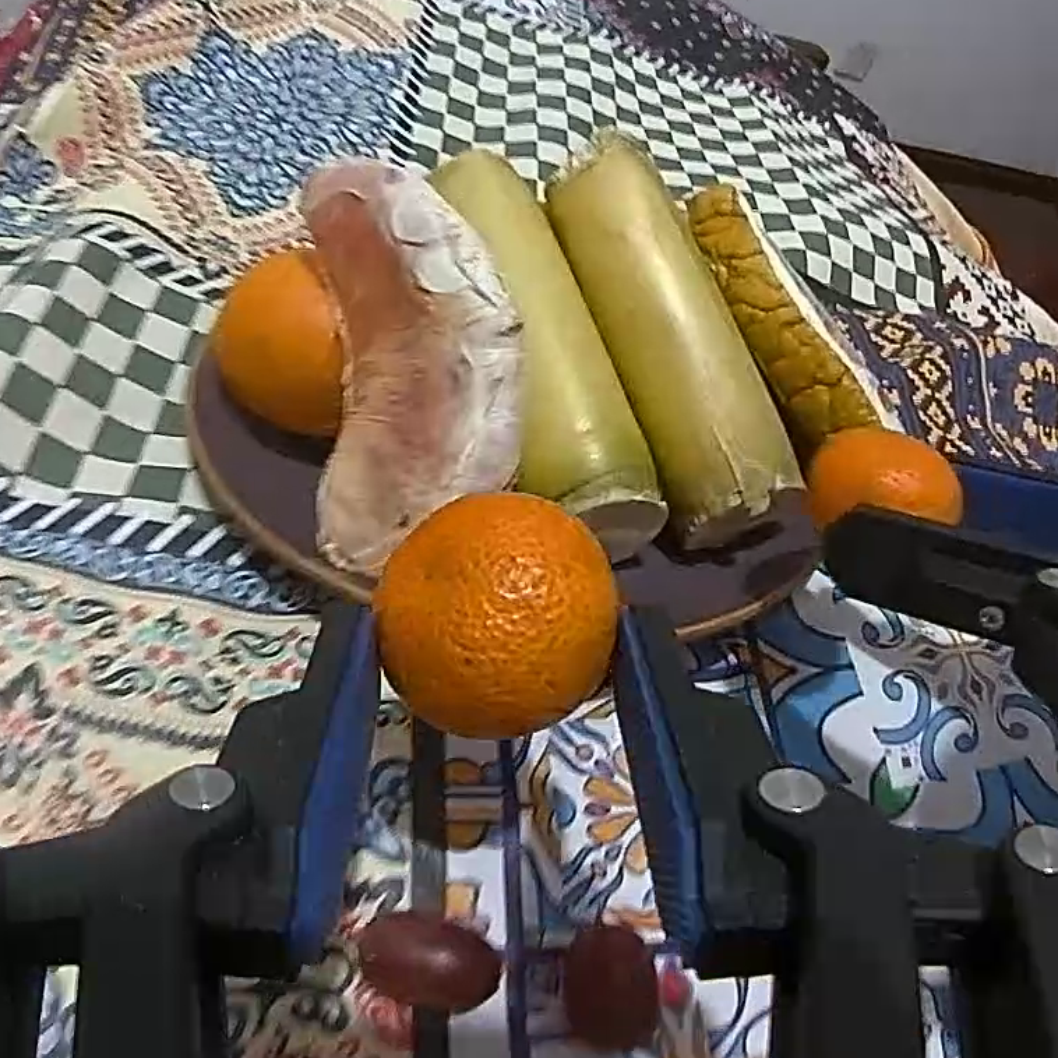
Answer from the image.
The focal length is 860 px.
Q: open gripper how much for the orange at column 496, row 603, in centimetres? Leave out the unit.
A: 3.3
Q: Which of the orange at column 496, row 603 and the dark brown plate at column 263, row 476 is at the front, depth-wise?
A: orange
